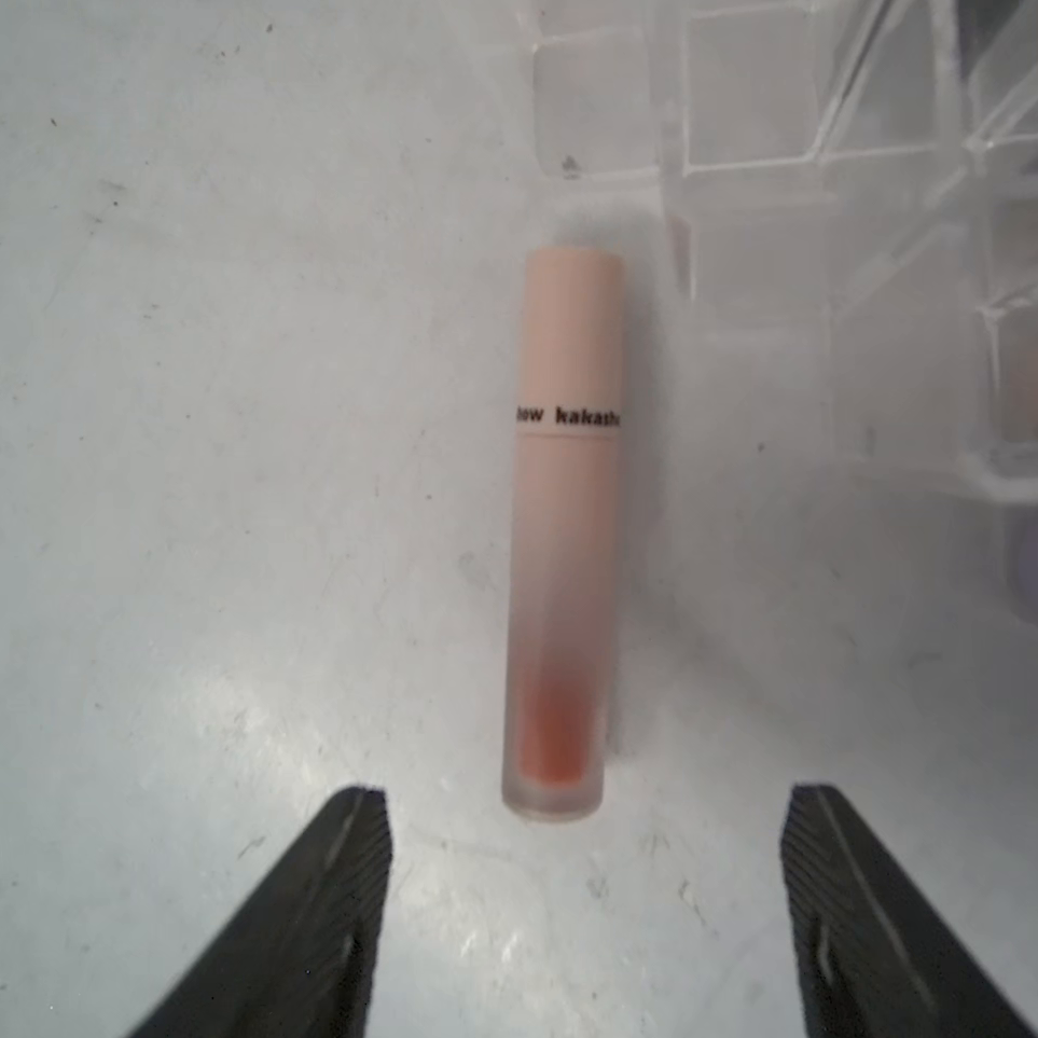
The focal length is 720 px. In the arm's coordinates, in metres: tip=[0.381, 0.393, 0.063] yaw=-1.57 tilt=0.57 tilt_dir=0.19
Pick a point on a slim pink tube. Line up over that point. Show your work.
Slim pink tube: at (566, 420)
Going straight down, the gripper lands at: (606, 754)
Offset right in the picture ≈ -0.007 m
Offset up in the picture ≈ 0.052 m
Picture right, in the arm's axes = (cos(yaw), sin(yaw)) = (cos(-1.57), sin(-1.57)) = (0.001, -1.000)
Picture up, in the arm's axes = (-sin(yaw), cos(yaw)) = (1.000, 0.001)
Move = offset right · picture right + offset up · picture up = -0.007 · (0.001, -1.000) + 0.052 · (1.000, 0.001) = (0.052, 0.007) m
Goal = tip + move = (0.381, 0.393) + (0.052, 0.007) = (0.433, 0.400) m
Length of the move = √(0.052² + 0.007²) = 0.052 m
Lined up already (within 0.02 m)? 0.052 ≥ 0.02, so no
